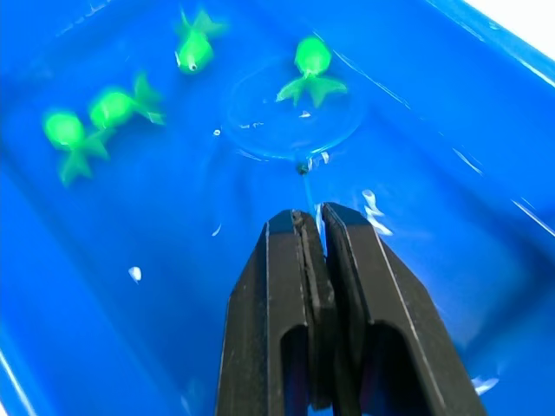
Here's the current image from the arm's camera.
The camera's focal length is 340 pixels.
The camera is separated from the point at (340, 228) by seven centimetres.
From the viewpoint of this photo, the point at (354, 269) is six centimetres away.
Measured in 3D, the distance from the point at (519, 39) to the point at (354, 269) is eleven centimetres.
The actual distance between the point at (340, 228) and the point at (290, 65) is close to twelve centimetres.
